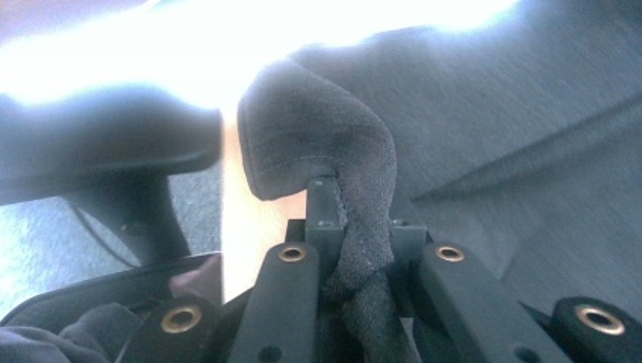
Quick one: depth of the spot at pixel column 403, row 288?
8 centimeters.
